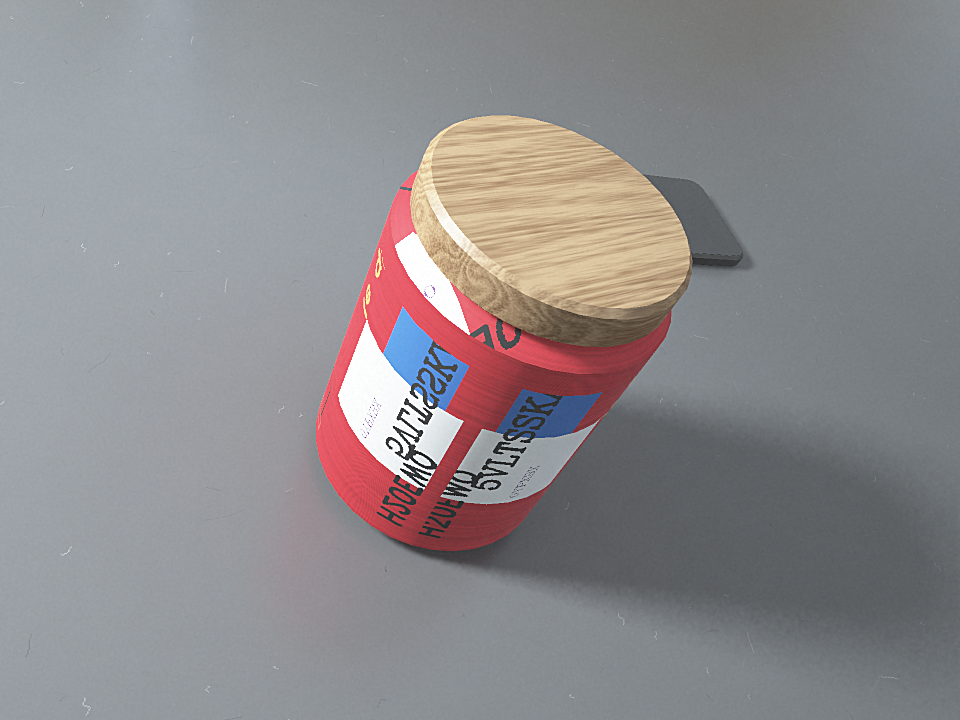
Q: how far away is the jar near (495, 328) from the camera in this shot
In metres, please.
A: 0.214 metres
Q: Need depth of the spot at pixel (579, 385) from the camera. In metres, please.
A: 0.224 metres
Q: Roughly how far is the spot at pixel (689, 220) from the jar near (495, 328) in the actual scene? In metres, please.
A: 0.304 metres
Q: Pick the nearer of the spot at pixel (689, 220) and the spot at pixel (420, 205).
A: the spot at pixel (420, 205)
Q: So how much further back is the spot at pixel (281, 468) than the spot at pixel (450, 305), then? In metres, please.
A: 0.079 metres
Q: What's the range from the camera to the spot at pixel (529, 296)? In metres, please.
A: 0.204 metres
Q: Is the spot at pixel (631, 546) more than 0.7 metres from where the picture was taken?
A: no
